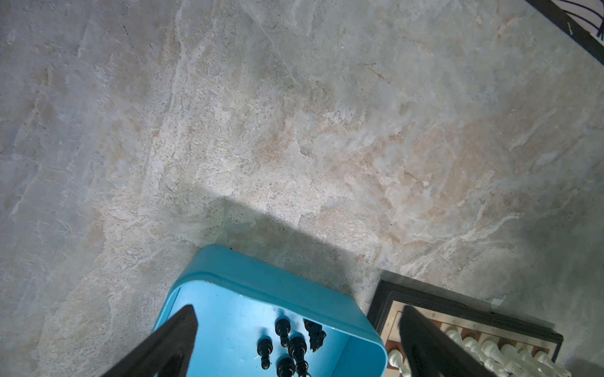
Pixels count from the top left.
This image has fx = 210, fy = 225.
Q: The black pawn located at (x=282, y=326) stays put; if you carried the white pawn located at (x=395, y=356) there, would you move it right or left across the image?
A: left
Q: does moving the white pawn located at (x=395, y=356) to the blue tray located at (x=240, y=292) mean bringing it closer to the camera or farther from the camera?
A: closer
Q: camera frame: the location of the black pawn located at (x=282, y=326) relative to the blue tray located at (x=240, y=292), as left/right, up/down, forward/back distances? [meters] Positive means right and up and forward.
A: 0.025, -0.060, 0.064
